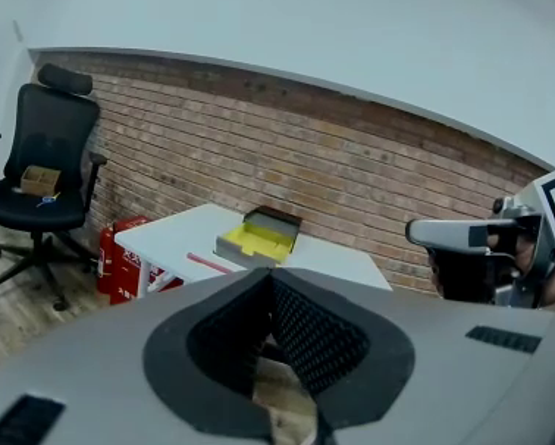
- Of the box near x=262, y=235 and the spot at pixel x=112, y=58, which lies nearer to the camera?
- I'd say the box near x=262, y=235.
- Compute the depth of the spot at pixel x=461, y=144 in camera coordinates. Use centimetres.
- The depth is 87.9 cm.
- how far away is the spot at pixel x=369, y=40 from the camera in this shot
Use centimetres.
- The camera is 69.8 cm from the spot at pixel x=369, y=40.
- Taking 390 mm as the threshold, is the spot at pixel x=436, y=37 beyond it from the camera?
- Yep.
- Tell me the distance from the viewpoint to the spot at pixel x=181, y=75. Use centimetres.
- Looks like 95.9 cm.
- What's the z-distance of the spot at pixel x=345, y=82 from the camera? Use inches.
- Somewhere near 30.0 in.
